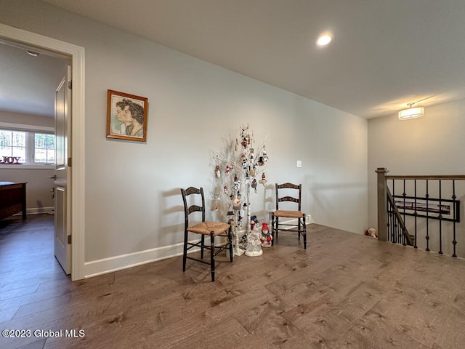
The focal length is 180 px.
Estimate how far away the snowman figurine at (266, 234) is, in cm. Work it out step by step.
Opposite edges: (266, 222), (266, 247)
Actual span ≈ 35.1 cm
Apparent span = 247 − 222 = 25 px
Depth = focal length × actual span ÷ apparent span = 180 × 35.1 ÷ 25 = 252.7 cm
